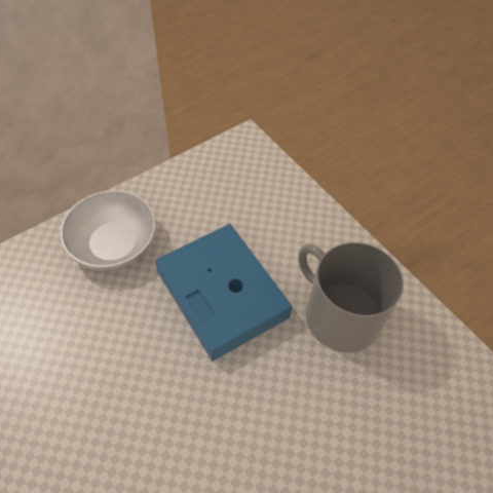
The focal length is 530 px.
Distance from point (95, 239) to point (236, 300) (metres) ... 0.197
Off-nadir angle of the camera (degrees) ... 34
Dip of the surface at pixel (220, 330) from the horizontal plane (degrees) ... 0
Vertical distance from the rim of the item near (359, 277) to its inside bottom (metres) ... 0.083
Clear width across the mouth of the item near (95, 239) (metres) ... 0.106
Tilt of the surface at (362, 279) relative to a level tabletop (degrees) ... 90
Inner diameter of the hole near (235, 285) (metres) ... 0.017
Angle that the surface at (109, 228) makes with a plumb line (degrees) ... 89
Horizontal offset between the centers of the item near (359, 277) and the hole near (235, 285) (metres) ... 0.122
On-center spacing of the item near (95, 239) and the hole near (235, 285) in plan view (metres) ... 0.167
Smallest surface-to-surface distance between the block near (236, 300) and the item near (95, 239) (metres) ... 0.017
